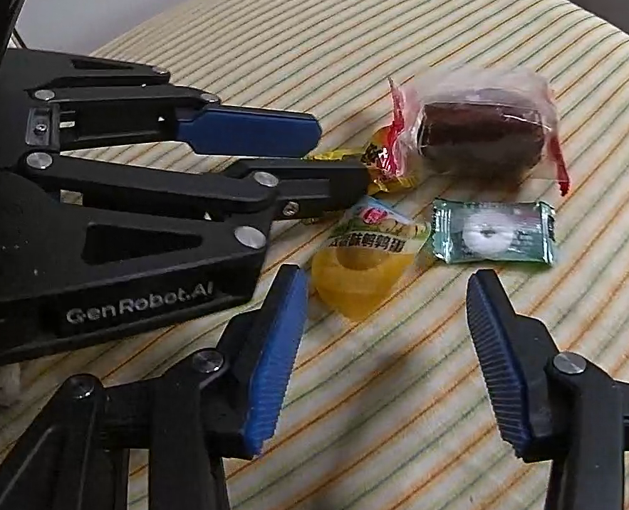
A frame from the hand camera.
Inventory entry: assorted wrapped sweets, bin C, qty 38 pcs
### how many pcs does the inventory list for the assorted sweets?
38 pcs

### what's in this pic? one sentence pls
Black robot grippers with blue pads are around a few wrapped snacks on a striped cloth.

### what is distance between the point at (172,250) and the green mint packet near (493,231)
109 mm

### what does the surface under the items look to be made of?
It looks like woven fabric.

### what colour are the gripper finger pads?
Dark blue

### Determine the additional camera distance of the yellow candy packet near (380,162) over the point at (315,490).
26 mm

